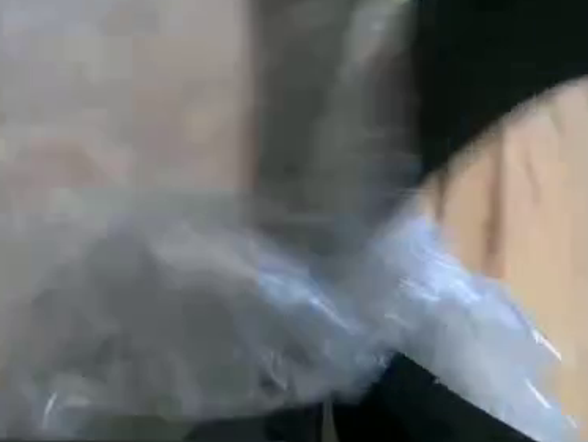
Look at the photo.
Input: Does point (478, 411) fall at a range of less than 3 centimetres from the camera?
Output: Nope.
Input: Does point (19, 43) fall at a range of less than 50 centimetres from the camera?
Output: Yep.
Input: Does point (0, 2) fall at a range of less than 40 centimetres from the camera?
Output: Yep.
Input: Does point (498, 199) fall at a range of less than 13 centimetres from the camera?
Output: Nope.
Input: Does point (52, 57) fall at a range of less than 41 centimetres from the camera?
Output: Yep.
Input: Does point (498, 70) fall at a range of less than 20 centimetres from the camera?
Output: Yep.
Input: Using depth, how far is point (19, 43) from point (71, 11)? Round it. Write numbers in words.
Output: Three centimetres.
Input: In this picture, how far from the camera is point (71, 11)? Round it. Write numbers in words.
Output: Twenty-six centimetres.
